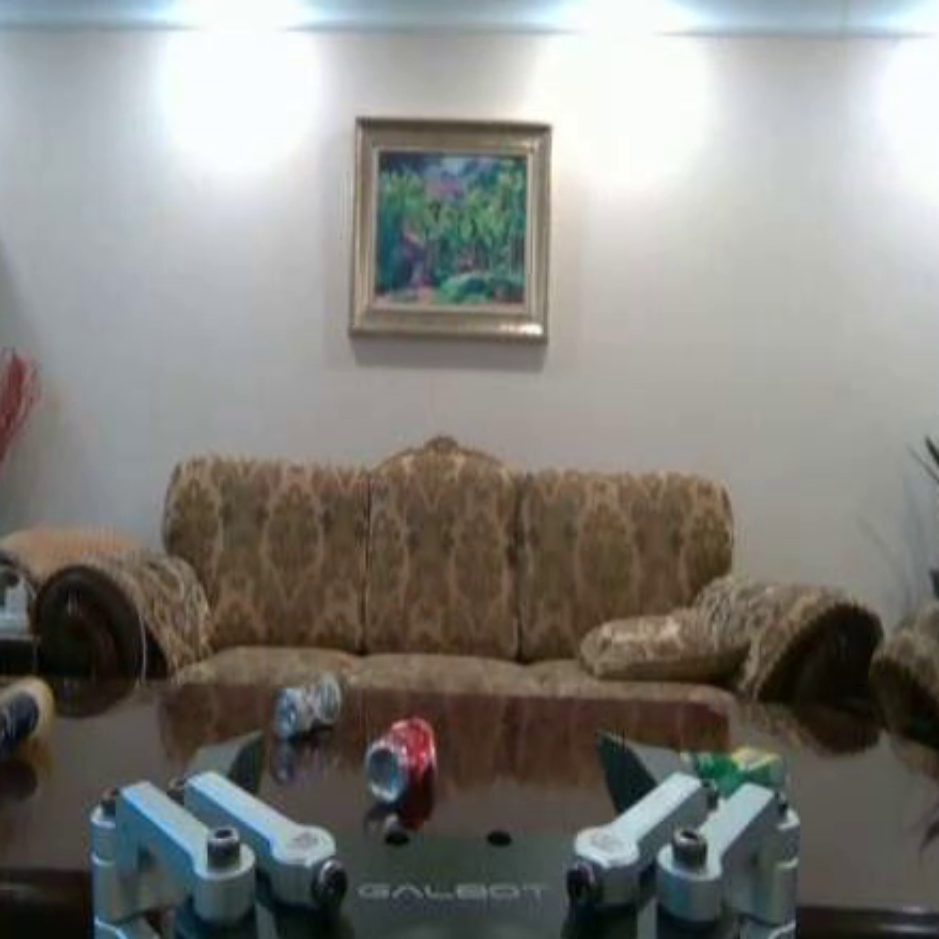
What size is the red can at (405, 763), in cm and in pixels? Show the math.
True size: about 7.2 cm
Endpoints: (379, 737), (424, 782)
Apparent size = sqrt((424 - 379)^2 + (782 - 737)^2) = 64 px
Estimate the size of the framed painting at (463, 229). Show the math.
True size: about 78.2 cm
Endpoints: (353, 226), (548, 232)
Apparent size = sqrt((548 - 353)^2 + (232 - 226)^2) = 195 px
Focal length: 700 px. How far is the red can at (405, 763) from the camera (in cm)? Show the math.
Distance from the camera = focal length * true size / apparent size = 700 * 7.2 / 64 = 78.8 cm
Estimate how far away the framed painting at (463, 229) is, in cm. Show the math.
Distance from the camera = focal length * true size / apparent size = 700 * 78.2 / 195 = 280.7 cm
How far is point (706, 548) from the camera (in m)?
2.415
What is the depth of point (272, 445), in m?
2.819
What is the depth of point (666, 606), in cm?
238.3
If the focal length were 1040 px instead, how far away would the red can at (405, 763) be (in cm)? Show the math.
Distance from the camera = focal length * true size / apparent size = 1040 * 7.2 / 64 = 117.0 cm
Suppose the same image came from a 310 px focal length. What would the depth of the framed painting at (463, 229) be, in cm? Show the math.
Distance from the camera = focal length * true size / apparent size = 310 * 78.2 / 195 = 124.3 cm
